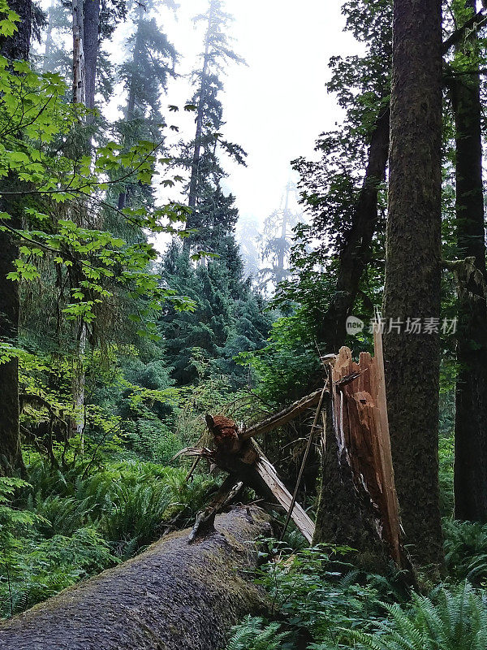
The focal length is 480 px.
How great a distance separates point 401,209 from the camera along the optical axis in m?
5.20

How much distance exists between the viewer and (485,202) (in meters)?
12.0

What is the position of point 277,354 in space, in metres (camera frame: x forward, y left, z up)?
(8.32, -0.60, -0.52)

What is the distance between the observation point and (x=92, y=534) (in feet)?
15.4

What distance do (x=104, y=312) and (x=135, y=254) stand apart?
3745mm

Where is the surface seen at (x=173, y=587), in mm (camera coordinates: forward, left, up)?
(2609, 384, -1435)

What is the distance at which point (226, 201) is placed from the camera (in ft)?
84.3

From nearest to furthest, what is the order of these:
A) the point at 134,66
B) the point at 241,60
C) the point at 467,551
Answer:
1. the point at 467,551
2. the point at 134,66
3. the point at 241,60

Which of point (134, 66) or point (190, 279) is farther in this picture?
point (134, 66)

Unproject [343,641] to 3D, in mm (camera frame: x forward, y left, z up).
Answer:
(2424, -509, -1605)

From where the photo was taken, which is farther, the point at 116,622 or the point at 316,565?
the point at 316,565

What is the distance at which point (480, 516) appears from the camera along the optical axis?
7387mm

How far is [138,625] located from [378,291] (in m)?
8.90

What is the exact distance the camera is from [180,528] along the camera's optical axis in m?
5.75

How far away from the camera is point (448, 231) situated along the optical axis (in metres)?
8.43

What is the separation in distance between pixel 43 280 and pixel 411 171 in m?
5.82

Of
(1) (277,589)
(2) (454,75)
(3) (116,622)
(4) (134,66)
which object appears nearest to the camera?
(3) (116,622)

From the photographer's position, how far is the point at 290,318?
8.84m

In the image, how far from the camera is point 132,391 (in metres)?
14.5

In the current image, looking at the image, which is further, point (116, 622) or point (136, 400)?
point (136, 400)

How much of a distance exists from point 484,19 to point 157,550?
788cm

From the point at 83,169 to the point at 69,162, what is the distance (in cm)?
134

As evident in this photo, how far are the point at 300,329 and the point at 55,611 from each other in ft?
22.3
